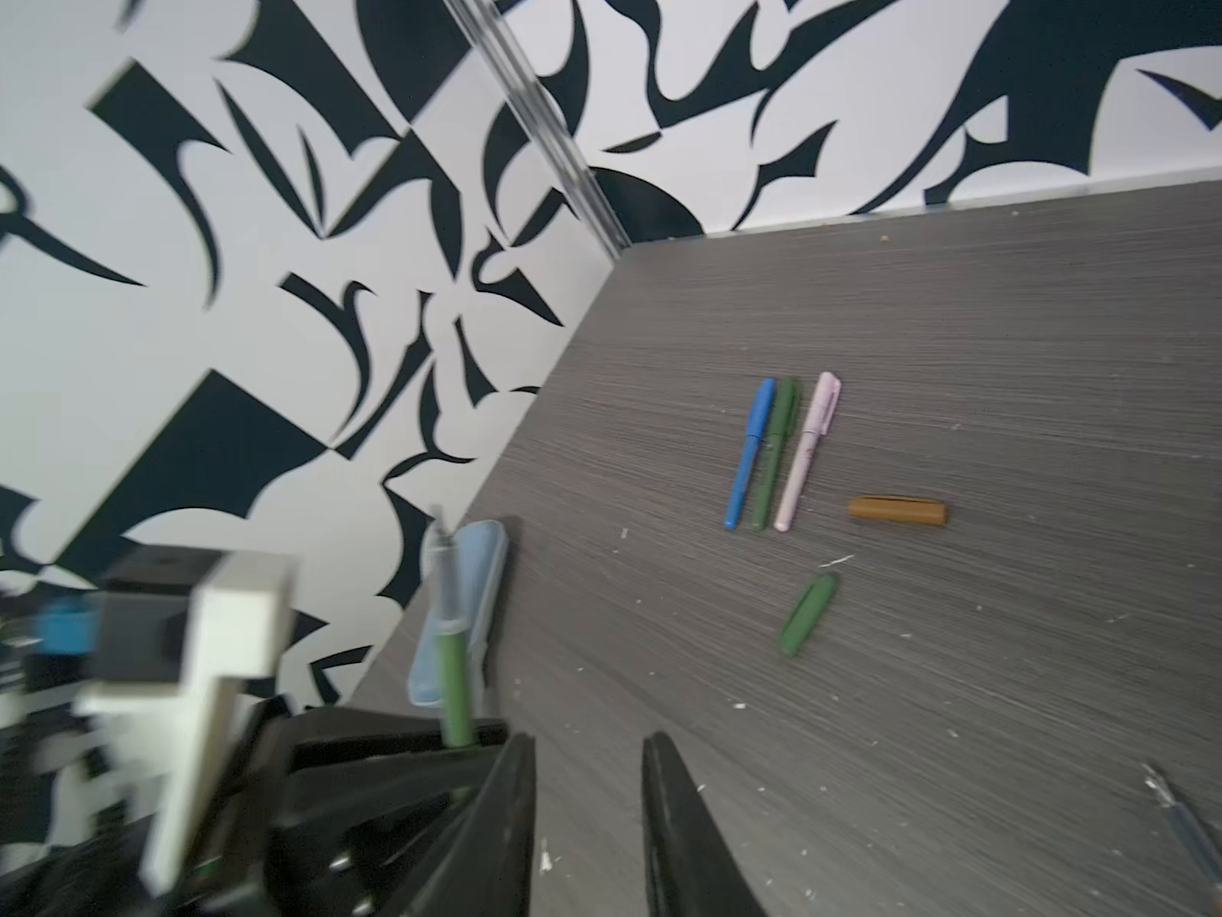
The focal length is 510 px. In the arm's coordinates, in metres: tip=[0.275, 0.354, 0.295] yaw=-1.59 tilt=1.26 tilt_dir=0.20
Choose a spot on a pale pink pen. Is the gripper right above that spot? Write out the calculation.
Pale pink pen: at (825, 396)
Where the gripper would land: (886, 881)
Error right in the image ≈ 0.065 m, ignoring height (the point only appears left of the landing spot because of the viewpoint)
Error up in the image ≈ 0.296 m
Image right, in the arm's axes = (cos(yaw), sin(yaw)) = (cos(-1.59), sin(-1.59)) = (-0.019, -1.000)
Image up, in the arm's axes = (-sin(yaw), cos(yaw)) = (1.000, -0.019)
Move = error right × image right + error up × image up = 0.065 × (-0.019, -1.000) + 0.296 × (1.000, -0.019) = (0.295, -0.071) m
New position = tip + move = (0.275, 0.354) + (0.295, -0.071) = (0.570, 0.283) m
Length of the move = √(0.295² + (-0.071)²) = 0.303 m
Lined up (within 0.02 m)? 0.303 ≥ 0.02, so no
